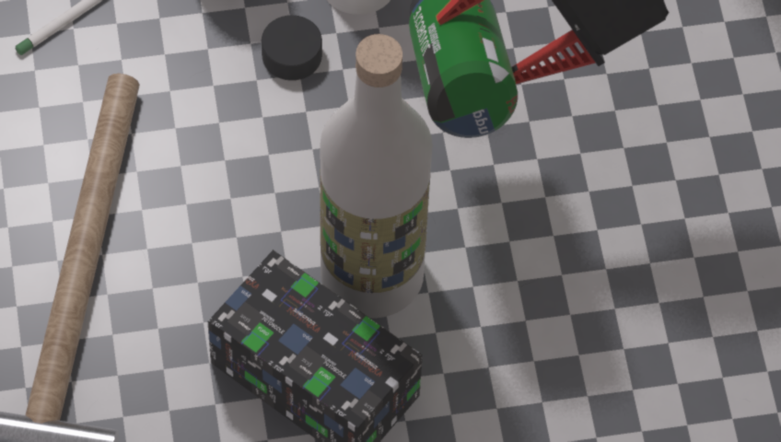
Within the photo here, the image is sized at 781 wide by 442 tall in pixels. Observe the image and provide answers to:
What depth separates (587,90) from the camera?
2.207 metres

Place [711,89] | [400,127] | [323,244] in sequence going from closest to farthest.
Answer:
[400,127] → [323,244] → [711,89]

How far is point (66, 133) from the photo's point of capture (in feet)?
7.148

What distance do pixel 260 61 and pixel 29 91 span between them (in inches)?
6.96

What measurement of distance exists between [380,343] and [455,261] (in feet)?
0.439

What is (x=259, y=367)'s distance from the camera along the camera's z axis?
203.0 cm

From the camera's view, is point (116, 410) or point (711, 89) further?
point (711, 89)

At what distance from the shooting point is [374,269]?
2.042 metres

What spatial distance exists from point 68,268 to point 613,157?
0.417 metres

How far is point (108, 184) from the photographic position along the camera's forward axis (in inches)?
83.97

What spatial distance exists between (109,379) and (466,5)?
37.3 cm

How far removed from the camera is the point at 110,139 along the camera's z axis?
2.148m

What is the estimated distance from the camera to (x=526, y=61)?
204.6cm

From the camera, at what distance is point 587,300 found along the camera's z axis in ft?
6.955

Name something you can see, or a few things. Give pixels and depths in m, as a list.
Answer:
- jar (463, 68): 1.970 m
- cylinder (291, 47): 2.194 m

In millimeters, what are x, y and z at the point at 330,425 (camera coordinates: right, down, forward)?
(-42, 143, 2022)

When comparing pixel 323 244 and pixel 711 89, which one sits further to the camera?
pixel 711 89

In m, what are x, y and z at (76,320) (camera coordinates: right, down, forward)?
(-0.225, 0.072, 2.080)
